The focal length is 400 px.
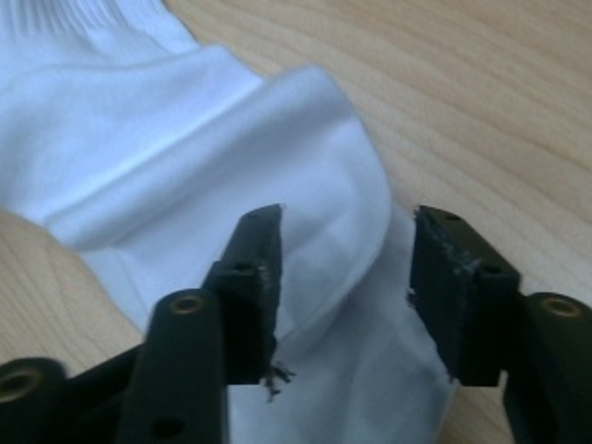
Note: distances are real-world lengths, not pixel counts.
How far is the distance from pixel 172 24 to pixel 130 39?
0.017 metres

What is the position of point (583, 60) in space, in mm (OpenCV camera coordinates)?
(100, -56, 135)

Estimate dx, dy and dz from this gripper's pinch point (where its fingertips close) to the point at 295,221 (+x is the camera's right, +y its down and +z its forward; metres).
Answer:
(-0.012, -0.007, 0.001)

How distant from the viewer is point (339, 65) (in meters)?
0.145

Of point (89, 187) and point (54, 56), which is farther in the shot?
point (54, 56)

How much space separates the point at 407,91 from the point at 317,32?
42mm

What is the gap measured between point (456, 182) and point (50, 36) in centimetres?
15.7

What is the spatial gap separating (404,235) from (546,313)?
0.049 meters

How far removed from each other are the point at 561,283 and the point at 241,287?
9.8 centimetres

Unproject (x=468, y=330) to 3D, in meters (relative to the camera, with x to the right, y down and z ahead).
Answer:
(0.031, 0.020, 0.072)

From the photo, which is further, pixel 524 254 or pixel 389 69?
pixel 389 69

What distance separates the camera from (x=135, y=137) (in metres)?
0.129

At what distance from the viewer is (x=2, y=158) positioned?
0.130m

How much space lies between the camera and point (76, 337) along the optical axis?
0.127 m

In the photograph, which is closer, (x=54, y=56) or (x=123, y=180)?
(x=123, y=180)

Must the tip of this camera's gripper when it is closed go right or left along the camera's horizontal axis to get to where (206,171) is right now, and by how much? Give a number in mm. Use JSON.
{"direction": "left", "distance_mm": 38}

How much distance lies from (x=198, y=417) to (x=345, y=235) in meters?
0.067

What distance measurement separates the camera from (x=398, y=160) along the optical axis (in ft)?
0.433

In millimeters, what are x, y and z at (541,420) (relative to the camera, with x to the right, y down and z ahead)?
(37, 30, 59)

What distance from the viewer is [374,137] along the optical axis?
5.16 inches

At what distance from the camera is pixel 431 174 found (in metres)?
0.129

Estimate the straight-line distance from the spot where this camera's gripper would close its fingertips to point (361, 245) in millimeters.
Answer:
8

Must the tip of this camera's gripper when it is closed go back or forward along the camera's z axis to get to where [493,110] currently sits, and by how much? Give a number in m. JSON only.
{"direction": "forward", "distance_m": 0.021}

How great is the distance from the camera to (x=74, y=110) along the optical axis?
131 millimetres

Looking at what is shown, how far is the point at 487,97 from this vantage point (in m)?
0.135
